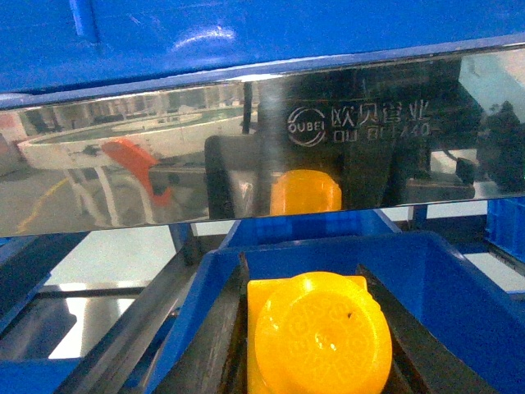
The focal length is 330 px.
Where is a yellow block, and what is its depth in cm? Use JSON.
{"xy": [320, 334], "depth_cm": 6.6}
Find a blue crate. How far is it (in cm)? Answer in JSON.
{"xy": [505, 213], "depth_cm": 81.1}
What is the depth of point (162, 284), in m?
0.799
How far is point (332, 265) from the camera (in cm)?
53.1
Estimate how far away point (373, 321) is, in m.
0.068
